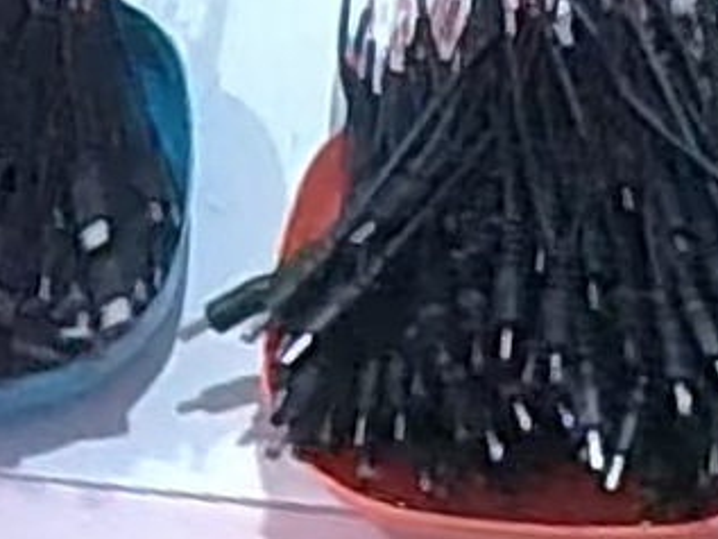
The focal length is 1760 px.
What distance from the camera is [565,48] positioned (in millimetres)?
442

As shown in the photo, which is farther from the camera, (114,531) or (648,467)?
(114,531)

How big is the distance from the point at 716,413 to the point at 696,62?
10.8cm

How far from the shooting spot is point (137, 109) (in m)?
0.473

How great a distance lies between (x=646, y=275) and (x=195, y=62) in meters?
0.195

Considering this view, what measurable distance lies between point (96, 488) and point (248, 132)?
0.124 metres

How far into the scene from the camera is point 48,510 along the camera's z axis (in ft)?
1.461

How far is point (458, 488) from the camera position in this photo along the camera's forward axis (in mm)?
403

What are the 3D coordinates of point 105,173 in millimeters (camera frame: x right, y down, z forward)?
(-64, -25, 454)

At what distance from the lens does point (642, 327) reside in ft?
1.271

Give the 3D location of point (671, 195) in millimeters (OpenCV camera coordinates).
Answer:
(74, -17, 416)

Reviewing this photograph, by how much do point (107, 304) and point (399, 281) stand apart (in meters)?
0.073

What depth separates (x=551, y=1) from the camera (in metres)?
0.456

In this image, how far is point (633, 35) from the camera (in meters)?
0.449

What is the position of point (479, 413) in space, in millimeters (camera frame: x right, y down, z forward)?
(26, 32, 389)

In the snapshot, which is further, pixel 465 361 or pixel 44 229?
pixel 44 229

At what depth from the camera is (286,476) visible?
43.9cm

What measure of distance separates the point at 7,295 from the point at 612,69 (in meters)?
0.157

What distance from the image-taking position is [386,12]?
0.492 meters
